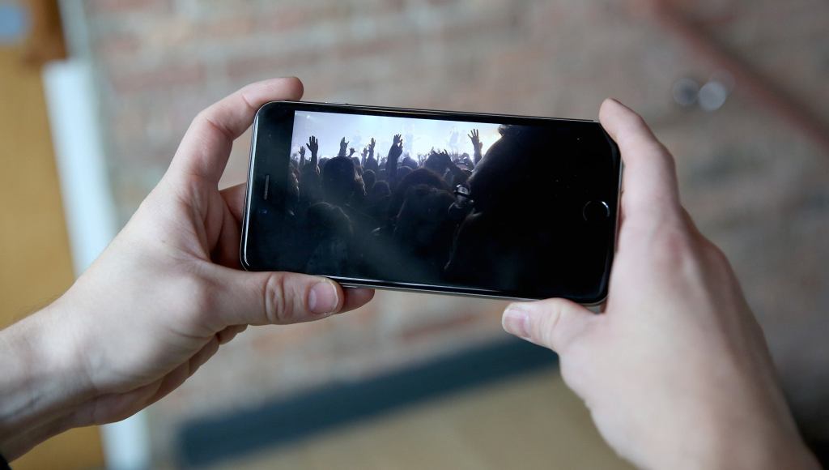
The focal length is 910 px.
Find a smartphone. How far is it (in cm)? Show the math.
Pixel: (433, 201)
Edge pixels: (250, 185), (615, 217)
Size in pixels = sqrt((615 - 250)^2 + (217 - 185)^2) = 366 px
Physical size: about 13.7 cm
Depth = focal length * physical size / size in pixels = 910 * 13.7 / 366 = 34.1 cm
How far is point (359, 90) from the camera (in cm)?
50.0
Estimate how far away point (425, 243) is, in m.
0.340
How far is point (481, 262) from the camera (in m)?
0.338
